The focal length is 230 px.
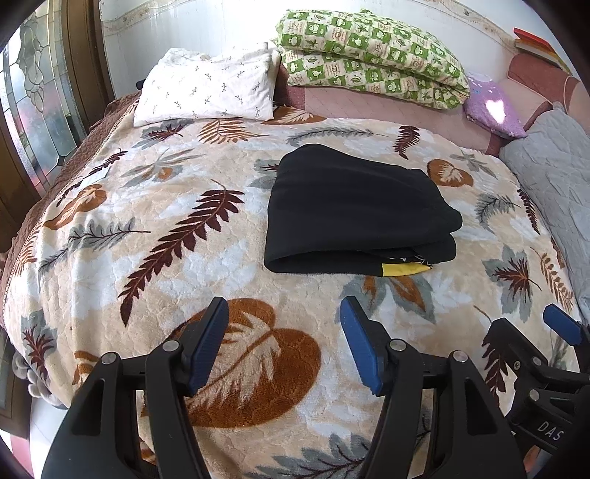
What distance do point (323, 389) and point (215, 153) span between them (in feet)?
1.31

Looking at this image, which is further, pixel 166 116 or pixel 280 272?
pixel 166 116

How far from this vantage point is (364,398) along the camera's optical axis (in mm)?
141

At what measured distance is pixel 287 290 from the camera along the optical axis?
0.21 metres

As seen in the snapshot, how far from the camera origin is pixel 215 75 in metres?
0.43

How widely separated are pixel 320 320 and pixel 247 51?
2.327 ft

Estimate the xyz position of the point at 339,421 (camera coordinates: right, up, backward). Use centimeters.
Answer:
(4.3, -13.9, -13.0)

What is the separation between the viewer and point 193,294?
0.20m

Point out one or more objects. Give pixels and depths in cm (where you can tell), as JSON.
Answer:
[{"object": "pillow", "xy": [206, 92], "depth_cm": 44.0}, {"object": "folded quilt", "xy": [368, 55], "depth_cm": 35.2}, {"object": "cushion", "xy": [494, 111]}, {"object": "folded black pants", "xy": [357, 217], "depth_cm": 20.5}]

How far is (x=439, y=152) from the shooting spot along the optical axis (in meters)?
0.44

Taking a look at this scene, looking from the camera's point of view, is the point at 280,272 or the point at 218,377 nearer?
the point at 218,377

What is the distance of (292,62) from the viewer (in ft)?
1.44

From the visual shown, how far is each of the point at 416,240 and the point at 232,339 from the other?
0.19 metres

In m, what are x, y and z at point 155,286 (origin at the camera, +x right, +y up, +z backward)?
(-0.128, -0.045, -0.199)

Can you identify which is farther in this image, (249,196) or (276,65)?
(276,65)

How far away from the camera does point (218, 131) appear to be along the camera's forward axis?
457 mm

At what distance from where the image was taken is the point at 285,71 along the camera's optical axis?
0.50 metres

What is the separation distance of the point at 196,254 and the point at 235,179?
0.14m
